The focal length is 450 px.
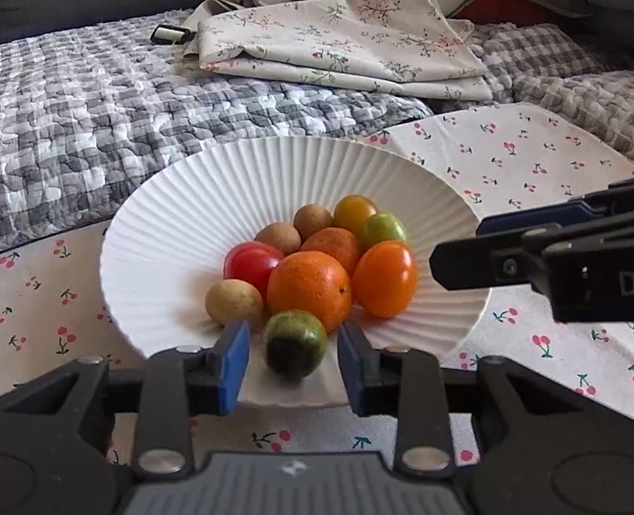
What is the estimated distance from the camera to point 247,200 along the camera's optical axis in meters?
0.295

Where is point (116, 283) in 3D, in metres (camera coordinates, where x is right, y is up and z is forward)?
(-0.100, -0.014, 0.208)

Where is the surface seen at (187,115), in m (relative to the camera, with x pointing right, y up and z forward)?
(-0.104, 0.114, 0.337)

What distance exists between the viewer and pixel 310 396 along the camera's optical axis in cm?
17.0

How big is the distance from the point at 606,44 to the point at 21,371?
0.884 metres

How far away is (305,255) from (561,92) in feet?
1.291

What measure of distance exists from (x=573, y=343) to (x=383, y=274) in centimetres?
13.1

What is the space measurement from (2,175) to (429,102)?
0.397 m

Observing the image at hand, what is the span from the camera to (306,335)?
6.83 inches

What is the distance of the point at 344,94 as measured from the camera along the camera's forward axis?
397mm

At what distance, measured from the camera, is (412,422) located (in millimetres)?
74

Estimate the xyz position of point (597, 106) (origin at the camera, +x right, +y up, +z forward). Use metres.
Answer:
(0.306, 0.154, 0.395)

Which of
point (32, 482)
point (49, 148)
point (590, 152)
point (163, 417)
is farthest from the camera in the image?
point (590, 152)

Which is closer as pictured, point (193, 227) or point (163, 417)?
point (163, 417)

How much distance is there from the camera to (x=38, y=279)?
0.834 ft

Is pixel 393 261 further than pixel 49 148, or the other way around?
pixel 49 148

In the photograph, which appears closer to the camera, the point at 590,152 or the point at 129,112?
the point at 129,112

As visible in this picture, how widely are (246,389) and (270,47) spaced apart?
1.022ft

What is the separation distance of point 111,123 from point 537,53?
539 mm

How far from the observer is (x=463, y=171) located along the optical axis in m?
0.365

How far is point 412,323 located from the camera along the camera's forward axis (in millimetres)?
217

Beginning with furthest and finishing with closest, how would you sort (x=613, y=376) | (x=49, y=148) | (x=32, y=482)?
(x=49, y=148) → (x=613, y=376) → (x=32, y=482)

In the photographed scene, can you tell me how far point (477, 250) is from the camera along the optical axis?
147 mm
